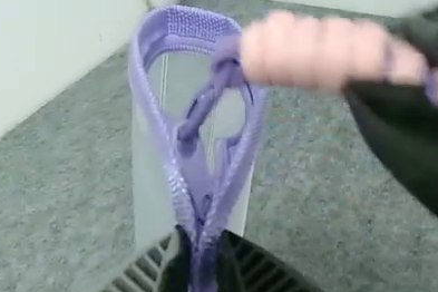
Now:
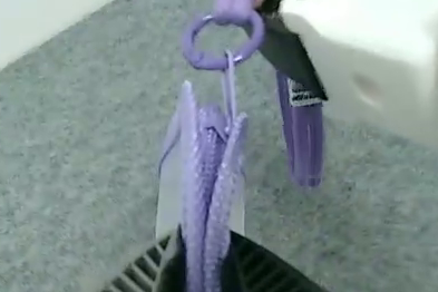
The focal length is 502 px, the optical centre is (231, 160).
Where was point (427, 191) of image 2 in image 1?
out of view
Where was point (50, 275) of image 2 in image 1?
out of view
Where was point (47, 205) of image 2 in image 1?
[49, 274]
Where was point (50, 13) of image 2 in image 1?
[45, 77]
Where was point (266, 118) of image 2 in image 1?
[271, 157]
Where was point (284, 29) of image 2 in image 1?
moved
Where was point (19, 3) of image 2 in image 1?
[12, 71]
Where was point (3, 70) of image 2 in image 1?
[1, 139]
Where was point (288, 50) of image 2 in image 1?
moved
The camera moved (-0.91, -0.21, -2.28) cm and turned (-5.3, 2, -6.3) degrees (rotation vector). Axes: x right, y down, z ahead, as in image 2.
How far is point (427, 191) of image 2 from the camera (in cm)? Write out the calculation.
Same point in image 1: out of view, so can't triangulate
Depth ≈ 40.0 cm
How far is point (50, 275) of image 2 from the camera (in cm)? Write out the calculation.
Same point in image 1: out of view, so can't triangulate
Depth ≈ 35.5 cm
